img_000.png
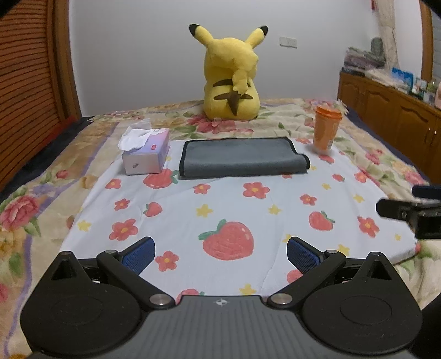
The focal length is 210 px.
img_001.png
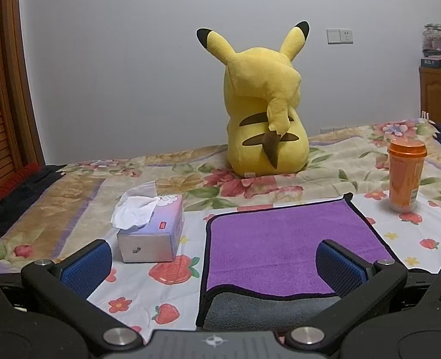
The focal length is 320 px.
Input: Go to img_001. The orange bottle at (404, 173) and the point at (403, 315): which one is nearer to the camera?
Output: the point at (403, 315)
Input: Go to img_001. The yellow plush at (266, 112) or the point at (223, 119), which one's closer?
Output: the yellow plush at (266, 112)
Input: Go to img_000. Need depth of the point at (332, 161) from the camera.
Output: 51.5 centimetres
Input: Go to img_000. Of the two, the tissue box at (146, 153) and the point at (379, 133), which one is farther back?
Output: the point at (379, 133)
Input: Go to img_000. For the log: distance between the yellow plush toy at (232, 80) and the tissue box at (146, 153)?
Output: 49.1 centimetres
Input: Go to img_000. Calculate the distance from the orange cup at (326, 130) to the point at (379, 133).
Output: 125.8 centimetres
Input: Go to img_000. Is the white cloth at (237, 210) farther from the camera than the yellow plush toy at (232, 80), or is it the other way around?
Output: the yellow plush toy
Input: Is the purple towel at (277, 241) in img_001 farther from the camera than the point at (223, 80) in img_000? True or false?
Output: false
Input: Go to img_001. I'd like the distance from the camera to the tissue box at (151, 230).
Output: 49.0 centimetres
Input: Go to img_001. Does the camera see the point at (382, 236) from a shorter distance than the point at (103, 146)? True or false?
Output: true
